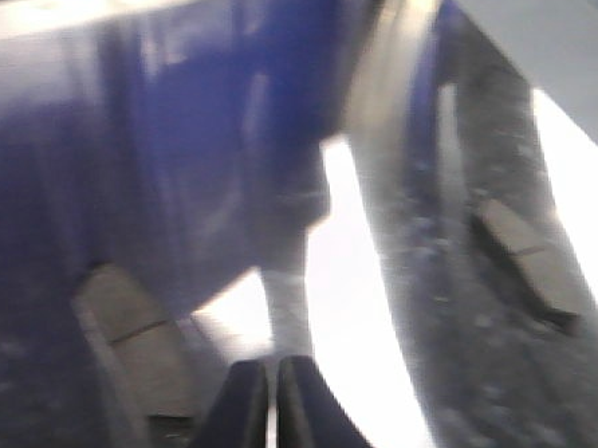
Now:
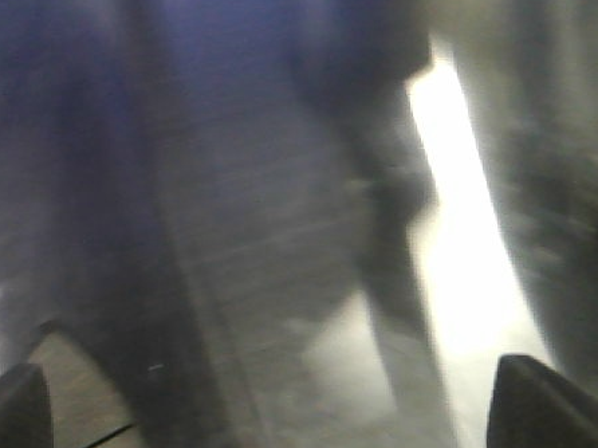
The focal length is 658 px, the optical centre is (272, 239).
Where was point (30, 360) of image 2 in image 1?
[88, 277]
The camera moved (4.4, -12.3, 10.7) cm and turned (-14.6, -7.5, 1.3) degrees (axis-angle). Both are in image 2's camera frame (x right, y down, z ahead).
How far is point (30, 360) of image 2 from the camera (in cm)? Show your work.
In image 1: (88, 277)
Lens distortion: small
Without the rotation = (88, 277) rotated by (14.6, 7.5, -1.3) degrees = (175, 112)
Parallax in y = 112 - 360 = -248 px
Pixels from centre = 112 - 239 = -127 px
Depth = (focal length * move down - pixels from centre * move ahead) / parallax = (658 * (-12.3) - (-127) * 10.7) / (-248) = (-8093.4 - (-1358.9)) / (-248) = -6734.5 / (-248) = 27.2 cm
